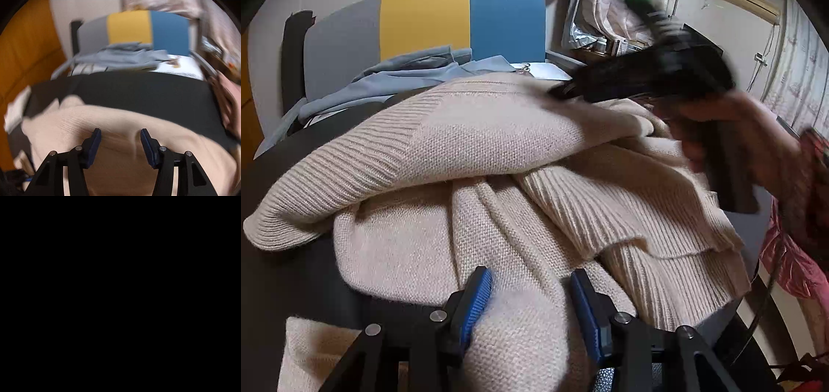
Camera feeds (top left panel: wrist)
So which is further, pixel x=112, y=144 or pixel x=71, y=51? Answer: pixel x=71, y=51
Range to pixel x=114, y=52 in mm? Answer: 644 mm
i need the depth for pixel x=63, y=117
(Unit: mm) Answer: 133 mm
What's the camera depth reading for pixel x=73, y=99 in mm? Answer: 174 mm
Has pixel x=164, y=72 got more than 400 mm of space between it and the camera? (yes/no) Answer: yes
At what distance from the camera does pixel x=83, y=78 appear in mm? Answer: 371 mm
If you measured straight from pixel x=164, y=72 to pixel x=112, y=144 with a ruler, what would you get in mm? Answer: 559 mm
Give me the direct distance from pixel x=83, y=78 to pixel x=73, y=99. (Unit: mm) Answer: 232 mm
